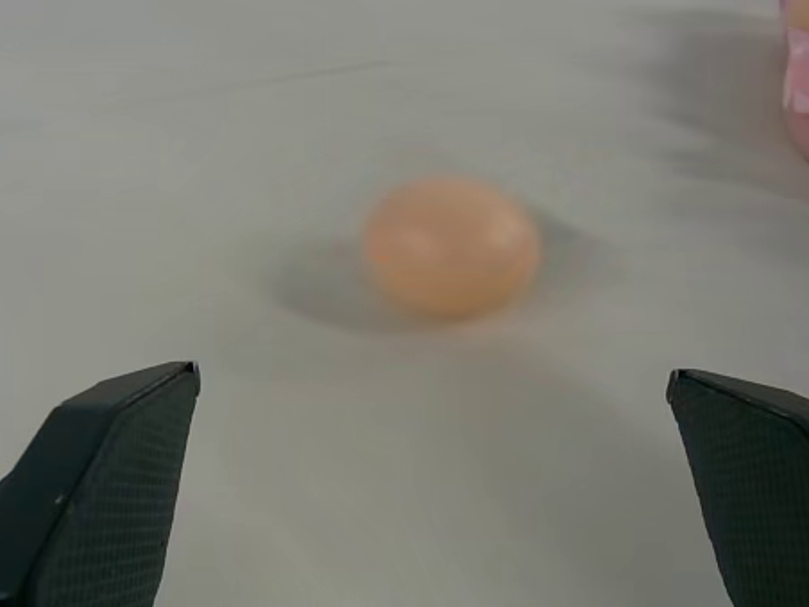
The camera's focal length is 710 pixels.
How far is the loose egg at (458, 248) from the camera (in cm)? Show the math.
True span ≈ 4.9 cm
Endpoints: (362, 248), (539, 248)
Span in the image = 539 - 362 = 177 px
Depth = focal length · true span / span in the image = 710 · 4.9 / 177 = 19.7 cm
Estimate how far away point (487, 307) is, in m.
0.200
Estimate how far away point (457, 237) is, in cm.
18.5
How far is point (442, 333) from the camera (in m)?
0.200
